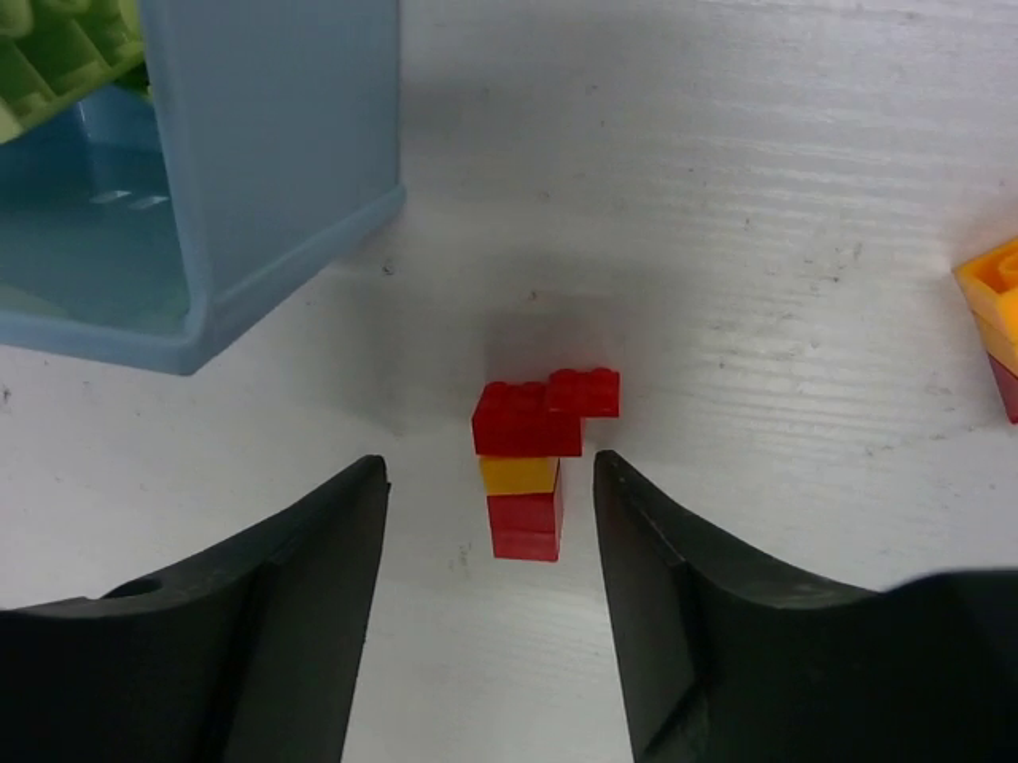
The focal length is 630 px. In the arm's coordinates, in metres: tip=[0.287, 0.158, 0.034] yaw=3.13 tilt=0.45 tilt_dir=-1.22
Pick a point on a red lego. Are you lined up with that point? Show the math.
Red lego: at (514, 422)
Where the gripper would land: (490, 467)
Gap right in the picture ≈ 0.007 m
Gap up in the picture ≈ 0.016 m
Picture right, in the arm's axes = (cos(yaw), sin(yaw)) = (cos(3.13), sin(3.13)) = (-1.000, 0.012)
Picture up, in the arm's axes = (-sin(yaw), cos(yaw)) = (-0.012, -1.000)
Move = gap right · picture right + gap up · picture up = 0.007 · (-1.000, 0.012) + 0.016 · (-0.012, -1.000) = (-0.007, -0.016) m
New position = tip + move = (0.287, 0.158) + (-0.007, -0.016) = (0.280, 0.142) m
Length of the move = √((-0.007)² + (-0.016)²) = 0.017 m
Lined up (within 0.02 m)? 0.017 < 0.02, so yes
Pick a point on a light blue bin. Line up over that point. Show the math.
Light blue bin: at (156, 229)
Where the gripper would land: (490, 467)
Gap right in the picture ≈ -0.042 m
Gap up in the picture ≈ 0.064 m
Picture right, in the arm's axes = (cos(yaw), sin(yaw)) = (cos(3.13), sin(3.13)) = (-1.000, 0.012)
Picture up, in the arm's axes = (-sin(yaw), cos(yaw)) = (-0.012, -1.000)
Move = gap right · picture right + gap up · picture up = -0.042 · (-1.000, 0.012) + 0.064 · (-0.012, -1.000) = (0.041, -0.065) m
New position = tip + move = (0.287, 0.158) + (0.041, -0.065) = (0.328, 0.093) m
Length of the move = √(0.041² + (-0.065)²) = 0.077 m
Lined up to begin with (within 0.02 m)? 0.077 ≥ 0.02, so no
